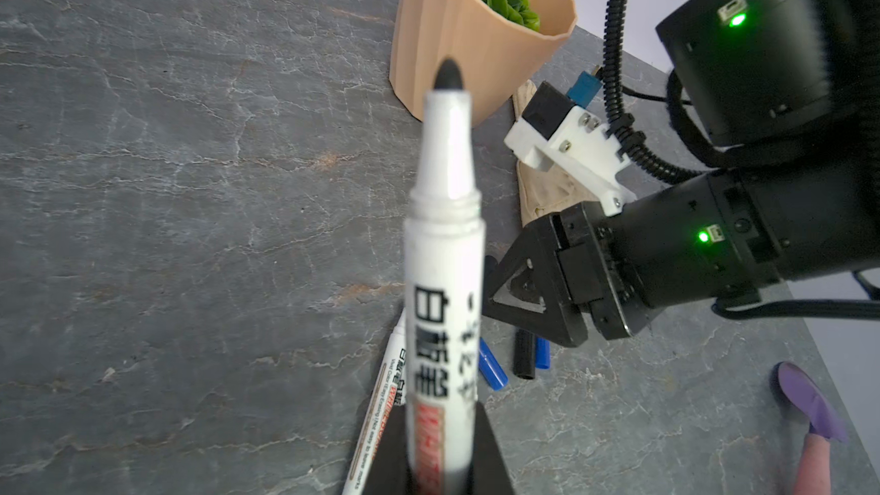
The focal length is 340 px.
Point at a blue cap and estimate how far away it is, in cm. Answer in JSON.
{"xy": [494, 374], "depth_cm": 24.4}
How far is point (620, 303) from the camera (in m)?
0.167
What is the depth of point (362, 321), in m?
0.231
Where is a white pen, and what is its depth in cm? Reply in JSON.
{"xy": [443, 224], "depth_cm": 5.2}
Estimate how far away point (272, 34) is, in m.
0.296
